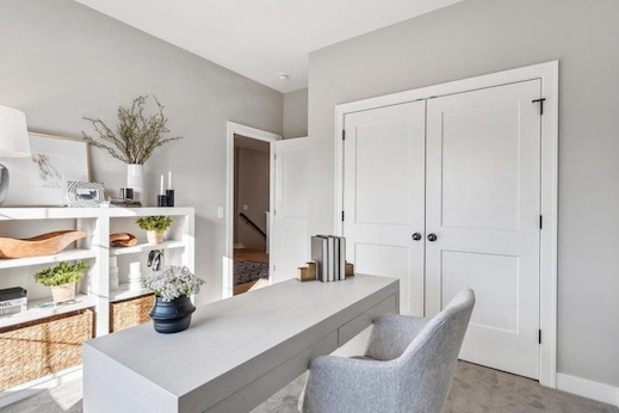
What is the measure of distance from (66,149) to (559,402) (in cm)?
362

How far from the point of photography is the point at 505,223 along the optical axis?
92.4 inches

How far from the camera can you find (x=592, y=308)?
80.7 inches

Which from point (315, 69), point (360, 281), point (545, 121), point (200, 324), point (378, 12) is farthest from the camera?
point (315, 69)

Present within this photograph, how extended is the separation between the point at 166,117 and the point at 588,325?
3.58m

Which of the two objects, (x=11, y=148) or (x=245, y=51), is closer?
(x=11, y=148)

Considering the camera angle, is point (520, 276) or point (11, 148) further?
point (520, 276)

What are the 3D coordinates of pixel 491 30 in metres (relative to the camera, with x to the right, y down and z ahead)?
(1.30, -1.25, 2.43)

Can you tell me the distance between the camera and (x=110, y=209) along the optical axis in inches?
96.8

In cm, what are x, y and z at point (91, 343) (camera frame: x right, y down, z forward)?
(-68, 43, 107)

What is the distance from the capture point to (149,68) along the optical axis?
307 centimetres

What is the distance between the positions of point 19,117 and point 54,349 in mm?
1427

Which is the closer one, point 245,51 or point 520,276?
point 520,276

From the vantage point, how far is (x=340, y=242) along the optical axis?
187 centimetres

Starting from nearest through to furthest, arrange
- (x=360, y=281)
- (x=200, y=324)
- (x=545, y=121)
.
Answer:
1. (x=200, y=324)
2. (x=360, y=281)
3. (x=545, y=121)

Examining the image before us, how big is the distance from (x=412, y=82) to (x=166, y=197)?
7.46 ft

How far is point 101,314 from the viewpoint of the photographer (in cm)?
241

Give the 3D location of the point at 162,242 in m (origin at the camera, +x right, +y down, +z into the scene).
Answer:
(-1.25, 0.31, 2.94)

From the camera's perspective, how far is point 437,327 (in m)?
1.02

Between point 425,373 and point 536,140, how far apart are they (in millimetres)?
1878

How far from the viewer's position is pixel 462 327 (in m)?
1.13

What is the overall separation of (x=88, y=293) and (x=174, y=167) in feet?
4.27

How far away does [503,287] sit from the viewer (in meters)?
2.36
